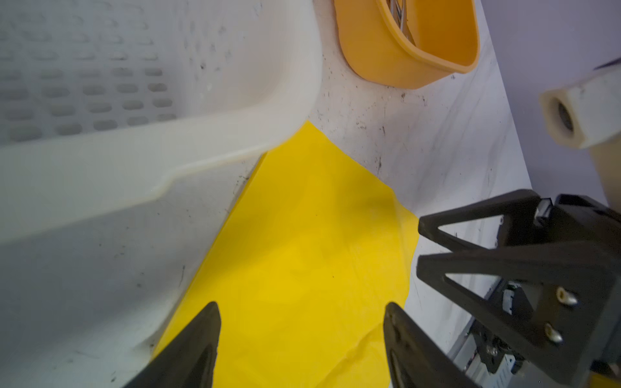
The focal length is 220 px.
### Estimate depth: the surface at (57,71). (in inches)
4.8

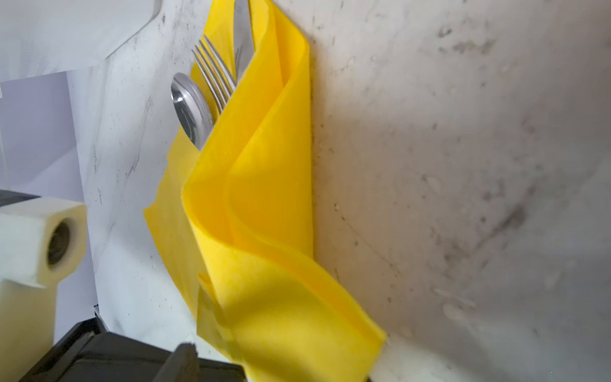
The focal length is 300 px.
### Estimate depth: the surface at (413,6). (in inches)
3.7

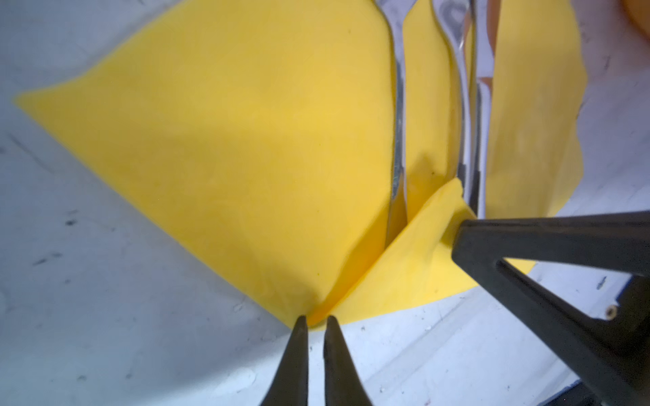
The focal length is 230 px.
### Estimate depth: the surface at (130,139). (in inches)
2.6

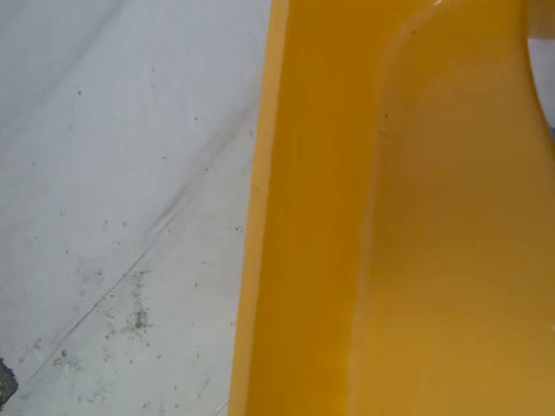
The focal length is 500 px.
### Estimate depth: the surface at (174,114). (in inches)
9.1

